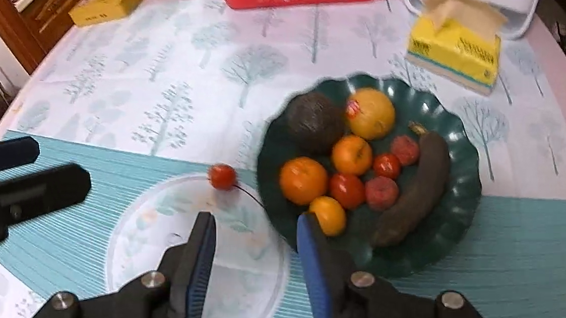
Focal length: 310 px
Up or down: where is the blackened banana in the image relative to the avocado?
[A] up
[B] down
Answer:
[B] down
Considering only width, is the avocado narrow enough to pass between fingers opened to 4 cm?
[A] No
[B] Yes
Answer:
[A] No
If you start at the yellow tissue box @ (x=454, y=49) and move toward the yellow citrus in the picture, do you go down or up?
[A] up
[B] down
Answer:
[B] down
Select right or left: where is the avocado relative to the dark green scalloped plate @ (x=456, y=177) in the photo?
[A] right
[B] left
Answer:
[B] left
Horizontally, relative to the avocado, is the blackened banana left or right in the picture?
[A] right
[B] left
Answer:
[A] right
